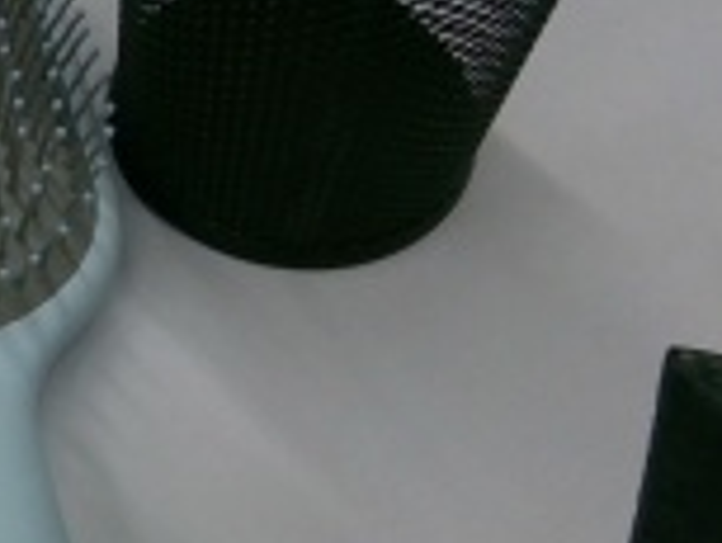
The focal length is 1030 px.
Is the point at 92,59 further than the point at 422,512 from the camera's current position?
Yes

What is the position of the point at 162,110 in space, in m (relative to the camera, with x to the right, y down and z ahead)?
(-0.038, -0.031, 0.197)

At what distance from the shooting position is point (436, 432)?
0.674ft

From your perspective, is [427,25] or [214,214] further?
[214,214]

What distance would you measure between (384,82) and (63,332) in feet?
0.234

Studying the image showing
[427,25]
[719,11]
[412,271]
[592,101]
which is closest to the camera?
[427,25]

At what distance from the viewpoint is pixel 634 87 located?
0.269 metres

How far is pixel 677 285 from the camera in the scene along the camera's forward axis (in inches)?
9.37

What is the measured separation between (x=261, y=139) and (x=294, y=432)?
56 millimetres

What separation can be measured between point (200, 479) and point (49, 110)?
0.251 ft

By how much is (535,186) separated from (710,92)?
2.24 inches

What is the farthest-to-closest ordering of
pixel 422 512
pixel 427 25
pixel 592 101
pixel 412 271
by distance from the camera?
pixel 592 101, pixel 412 271, pixel 422 512, pixel 427 25

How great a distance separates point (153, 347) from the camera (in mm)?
201

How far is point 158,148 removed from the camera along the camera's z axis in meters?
0.206

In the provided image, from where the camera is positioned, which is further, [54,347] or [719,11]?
[719,11]

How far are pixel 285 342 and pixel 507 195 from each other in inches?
2.54

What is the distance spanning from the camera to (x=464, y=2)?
165 mm

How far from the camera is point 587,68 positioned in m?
0.270

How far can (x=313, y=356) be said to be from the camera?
208 mm

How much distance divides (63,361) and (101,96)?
0.229ft

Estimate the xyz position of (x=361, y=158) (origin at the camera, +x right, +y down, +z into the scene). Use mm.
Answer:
(-1, -21, 194)

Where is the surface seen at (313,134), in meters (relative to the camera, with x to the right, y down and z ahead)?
(-0.009, -0.024, 0.187)

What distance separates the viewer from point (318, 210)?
206 mm
